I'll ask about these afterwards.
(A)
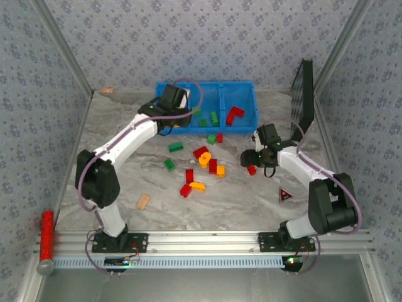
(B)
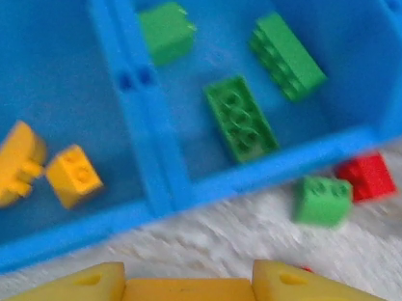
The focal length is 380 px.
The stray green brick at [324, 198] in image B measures 0.038 m across.
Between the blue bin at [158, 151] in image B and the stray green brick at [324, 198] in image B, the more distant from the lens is the stray green brick.
